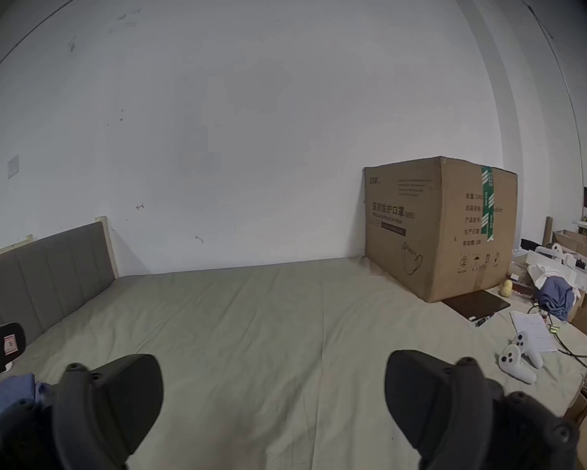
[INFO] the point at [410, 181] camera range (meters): 0.771
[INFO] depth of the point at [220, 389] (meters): 0.370
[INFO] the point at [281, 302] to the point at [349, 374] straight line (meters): 0.383
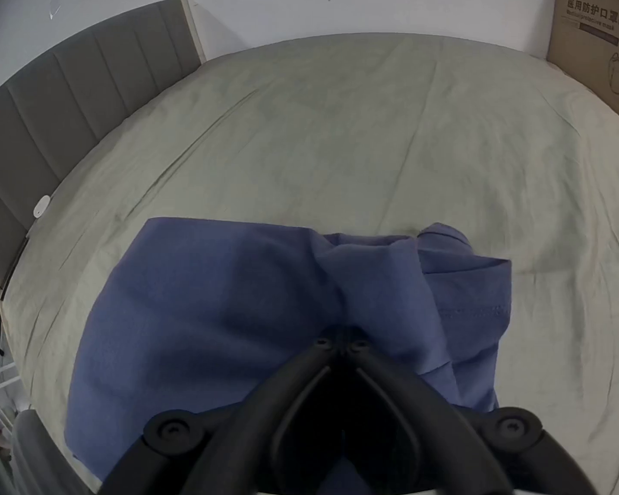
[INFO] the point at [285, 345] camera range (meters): 0.116
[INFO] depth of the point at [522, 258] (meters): 0.116
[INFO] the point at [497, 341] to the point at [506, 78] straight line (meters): 0.495
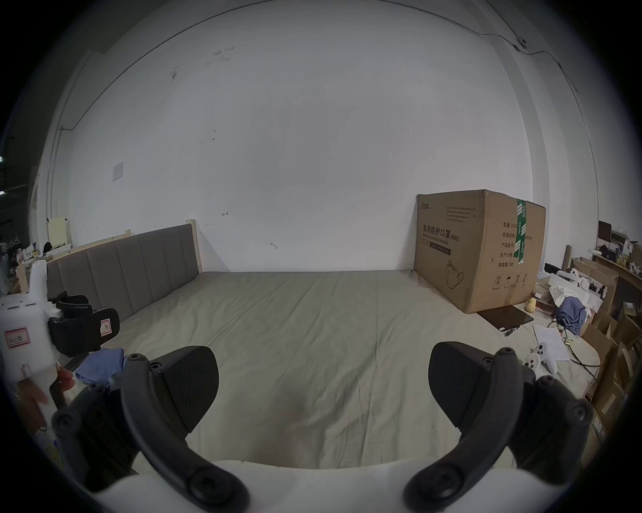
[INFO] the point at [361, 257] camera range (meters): 1.182
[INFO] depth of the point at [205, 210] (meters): 1.133
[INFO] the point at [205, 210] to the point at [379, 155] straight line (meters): 1.195
